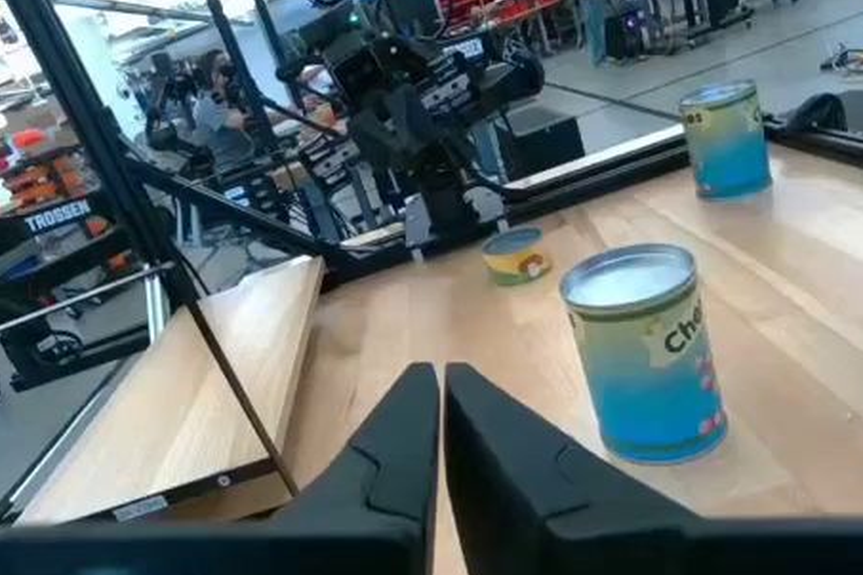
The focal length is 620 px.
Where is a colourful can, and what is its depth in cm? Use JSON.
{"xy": [515, 261], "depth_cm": 58.0}
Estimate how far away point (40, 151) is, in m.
4.091
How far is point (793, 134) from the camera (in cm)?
64.2
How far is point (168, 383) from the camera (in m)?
0.561
